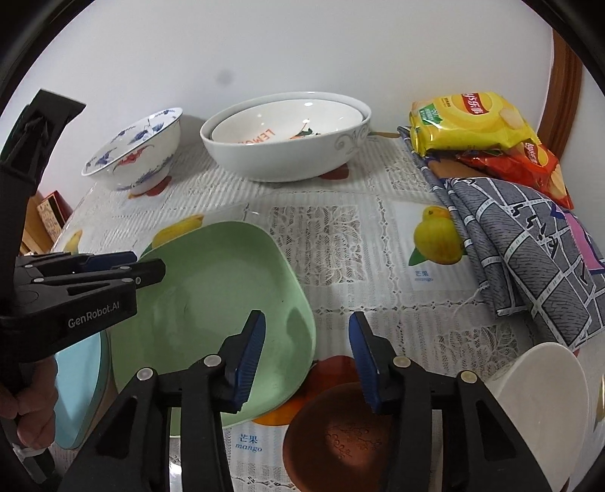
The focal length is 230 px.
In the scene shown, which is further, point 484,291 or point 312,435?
point 484,291

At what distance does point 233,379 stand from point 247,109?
33.3 centimetres

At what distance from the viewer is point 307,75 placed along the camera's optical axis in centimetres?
27.2

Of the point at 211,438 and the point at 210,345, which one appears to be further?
the point at 210,345

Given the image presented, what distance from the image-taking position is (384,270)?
0.577 feet

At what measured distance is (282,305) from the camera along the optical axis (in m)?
0.150

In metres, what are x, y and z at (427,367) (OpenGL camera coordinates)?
(0.079, -0.072, -0.127)

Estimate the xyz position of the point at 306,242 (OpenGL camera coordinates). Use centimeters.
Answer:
(-0.1, 1.3, -19.5)

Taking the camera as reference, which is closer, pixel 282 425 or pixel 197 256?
pixel 282 425

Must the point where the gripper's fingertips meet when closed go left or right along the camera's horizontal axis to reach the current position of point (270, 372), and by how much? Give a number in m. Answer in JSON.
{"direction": "left", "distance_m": 0.024}

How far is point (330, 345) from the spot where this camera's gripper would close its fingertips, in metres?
0.029

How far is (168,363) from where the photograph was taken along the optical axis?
0.445 ft

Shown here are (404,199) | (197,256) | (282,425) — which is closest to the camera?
(282,425)

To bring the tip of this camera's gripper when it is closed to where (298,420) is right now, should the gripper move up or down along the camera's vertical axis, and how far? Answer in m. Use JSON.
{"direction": "down", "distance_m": 0.041}

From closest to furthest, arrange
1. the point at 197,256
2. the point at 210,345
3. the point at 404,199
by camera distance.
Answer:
the point at 210,345 → the point at 197,256 → the point at 404,199

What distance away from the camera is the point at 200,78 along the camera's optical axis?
0.260 meters

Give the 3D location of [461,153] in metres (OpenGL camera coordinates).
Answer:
(0.212, 0.145, -0.246)

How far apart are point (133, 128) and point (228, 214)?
0.304 metres

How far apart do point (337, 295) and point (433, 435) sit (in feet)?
0.404

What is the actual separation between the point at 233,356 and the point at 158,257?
13.2 centimetres

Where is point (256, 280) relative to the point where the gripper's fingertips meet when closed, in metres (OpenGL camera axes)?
(-0.038, 0.020, -0.036)

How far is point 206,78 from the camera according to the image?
26.3 cm

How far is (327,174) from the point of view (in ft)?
0.837

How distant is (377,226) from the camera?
19.9cm

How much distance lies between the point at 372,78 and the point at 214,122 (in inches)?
9.52

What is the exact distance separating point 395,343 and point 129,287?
0.161m

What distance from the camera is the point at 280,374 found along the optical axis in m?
0.129
